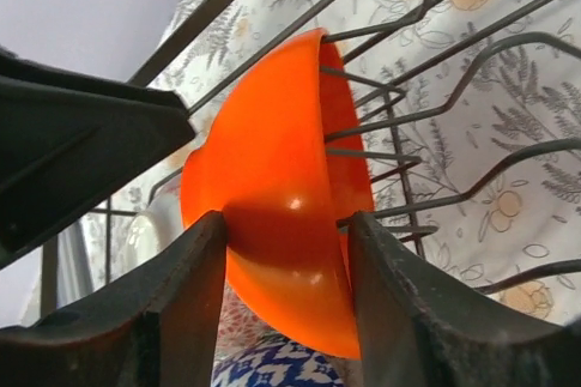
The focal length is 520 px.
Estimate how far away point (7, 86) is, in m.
0.172
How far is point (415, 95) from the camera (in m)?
0.258
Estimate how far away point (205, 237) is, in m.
0.115
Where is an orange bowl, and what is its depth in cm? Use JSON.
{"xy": [262, 174], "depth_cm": 13.6}
